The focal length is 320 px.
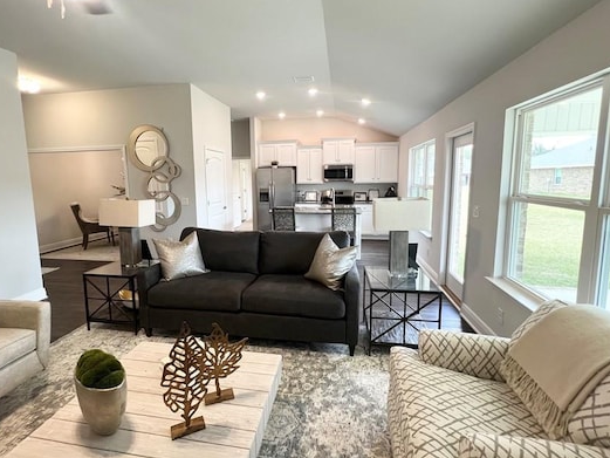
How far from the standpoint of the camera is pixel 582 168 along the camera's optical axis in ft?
6.60

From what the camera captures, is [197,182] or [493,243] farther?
[197,182]

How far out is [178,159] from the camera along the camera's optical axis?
15.6ft

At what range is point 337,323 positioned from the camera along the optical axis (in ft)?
8.30

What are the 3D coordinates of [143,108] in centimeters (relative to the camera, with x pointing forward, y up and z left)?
(466, 186, 249)

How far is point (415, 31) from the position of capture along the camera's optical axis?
8.22ft

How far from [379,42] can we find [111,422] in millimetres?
3268

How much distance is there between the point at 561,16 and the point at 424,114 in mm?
3101

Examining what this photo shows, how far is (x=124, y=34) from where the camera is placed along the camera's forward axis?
3.01 m

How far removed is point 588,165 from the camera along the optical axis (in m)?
1.96

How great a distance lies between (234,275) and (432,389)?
1921 millimetres

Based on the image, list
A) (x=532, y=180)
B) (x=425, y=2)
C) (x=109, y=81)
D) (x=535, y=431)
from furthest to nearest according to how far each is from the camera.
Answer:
(x=109, y=81), (x=532, y=180), (x=425, y=2), (x=535, y=431)

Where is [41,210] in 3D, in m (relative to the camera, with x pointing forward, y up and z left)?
(6.18, 0.39, 5.39)

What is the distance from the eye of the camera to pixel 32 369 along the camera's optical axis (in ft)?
6.44

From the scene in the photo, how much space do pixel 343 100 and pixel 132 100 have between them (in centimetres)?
342

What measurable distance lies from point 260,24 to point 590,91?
2.53m

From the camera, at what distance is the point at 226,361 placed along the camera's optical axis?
1402mm

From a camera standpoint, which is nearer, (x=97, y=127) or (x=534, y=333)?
(x=534, y=333)

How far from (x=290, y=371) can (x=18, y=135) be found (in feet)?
12.8

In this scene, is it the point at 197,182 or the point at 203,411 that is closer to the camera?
the point at 203,411

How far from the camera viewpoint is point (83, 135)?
4819 mm

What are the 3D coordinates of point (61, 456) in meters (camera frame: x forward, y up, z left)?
(1.16, -0.84, 0.90)

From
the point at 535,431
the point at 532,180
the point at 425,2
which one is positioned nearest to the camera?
the point at 535,431
